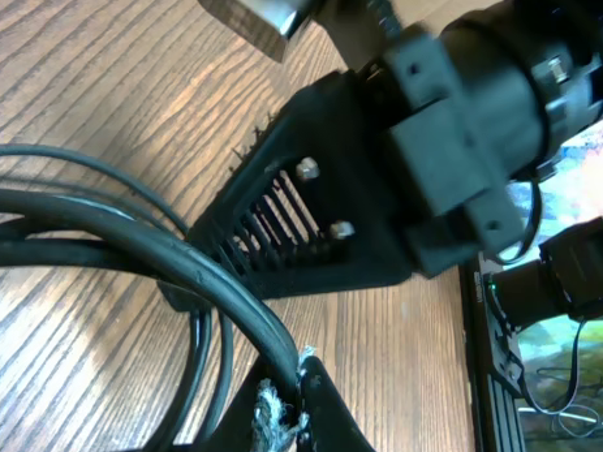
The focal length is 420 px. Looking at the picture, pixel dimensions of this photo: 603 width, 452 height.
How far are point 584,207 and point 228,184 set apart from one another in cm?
112.7

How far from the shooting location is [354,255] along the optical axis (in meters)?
0.13

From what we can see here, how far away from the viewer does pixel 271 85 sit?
373 millimetres

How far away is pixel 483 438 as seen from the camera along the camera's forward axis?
374mm

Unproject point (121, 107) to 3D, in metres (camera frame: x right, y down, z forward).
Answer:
(-0.102, -0.067, 0.238)

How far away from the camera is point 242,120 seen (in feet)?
1.05

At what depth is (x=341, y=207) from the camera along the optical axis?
0.426ft

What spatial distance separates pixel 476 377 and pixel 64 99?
411mm

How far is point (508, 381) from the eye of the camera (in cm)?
40.9

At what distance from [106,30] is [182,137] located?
0.08 m

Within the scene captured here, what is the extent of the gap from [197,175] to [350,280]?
0.16 metres

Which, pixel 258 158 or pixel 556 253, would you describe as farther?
pixel 556 253

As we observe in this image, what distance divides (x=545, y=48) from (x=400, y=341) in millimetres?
268

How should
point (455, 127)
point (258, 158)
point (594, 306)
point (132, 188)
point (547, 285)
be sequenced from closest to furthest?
1. point (455, 127)
2. point (258, 158)
3. point (132, 188)
4. point (594, 306)
5. point (547, 285)

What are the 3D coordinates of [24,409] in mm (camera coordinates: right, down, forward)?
(-99, 66, 149)

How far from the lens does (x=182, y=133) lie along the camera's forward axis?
26.6 cm

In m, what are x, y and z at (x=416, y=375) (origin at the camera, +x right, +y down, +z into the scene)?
(0.094, 0.123, 0.348)

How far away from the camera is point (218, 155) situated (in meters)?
0.28

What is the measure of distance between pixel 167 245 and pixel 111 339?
0.14 meters

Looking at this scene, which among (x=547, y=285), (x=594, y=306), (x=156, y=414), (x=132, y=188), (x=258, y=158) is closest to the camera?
(x=258, y=158)

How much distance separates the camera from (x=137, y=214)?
0.712 feet

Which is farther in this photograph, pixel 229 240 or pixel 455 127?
pixel 229 240

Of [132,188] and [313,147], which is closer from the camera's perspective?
[313,147]
